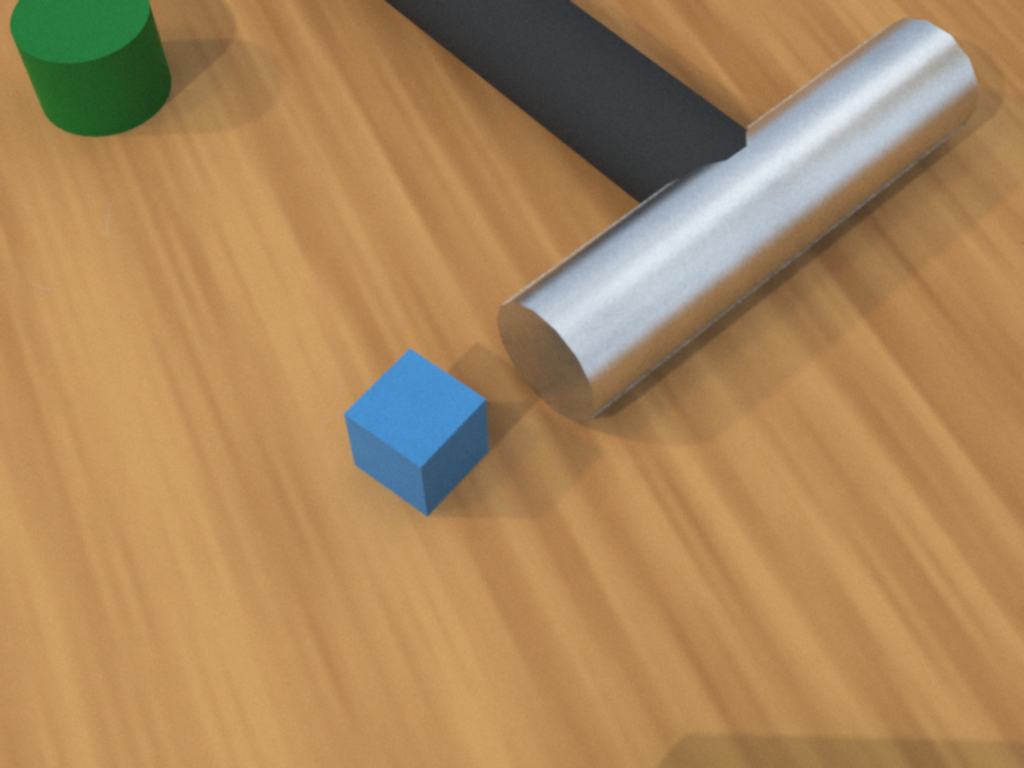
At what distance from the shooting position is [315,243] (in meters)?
0.292

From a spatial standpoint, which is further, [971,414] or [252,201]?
[252,201]

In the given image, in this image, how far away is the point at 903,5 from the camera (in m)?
0.329

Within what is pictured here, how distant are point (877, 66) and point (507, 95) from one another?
3.05 inches

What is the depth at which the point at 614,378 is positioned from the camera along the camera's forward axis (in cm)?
25.2

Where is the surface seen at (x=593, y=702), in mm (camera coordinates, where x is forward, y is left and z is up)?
(235, -14, -54)

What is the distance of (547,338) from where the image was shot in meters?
0.251

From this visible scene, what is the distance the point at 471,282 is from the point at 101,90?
9.1 centimetres

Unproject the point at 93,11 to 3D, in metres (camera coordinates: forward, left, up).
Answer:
(0.300, 0.090, 0.080)

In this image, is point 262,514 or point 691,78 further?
point 691,78

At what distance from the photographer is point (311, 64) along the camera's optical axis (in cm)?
32.1

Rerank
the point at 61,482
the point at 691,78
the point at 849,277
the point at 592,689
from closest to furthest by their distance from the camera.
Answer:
1. the point at 592,689
2. the point at 61,482
3. the point at 849,277
4. the point at 691,78

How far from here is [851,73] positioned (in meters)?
0.280

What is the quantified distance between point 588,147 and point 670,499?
7.7 centimetres

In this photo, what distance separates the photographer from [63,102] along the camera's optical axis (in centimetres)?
30.1

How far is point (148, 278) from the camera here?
11.30 inches

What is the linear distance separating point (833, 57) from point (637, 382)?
0.107 m
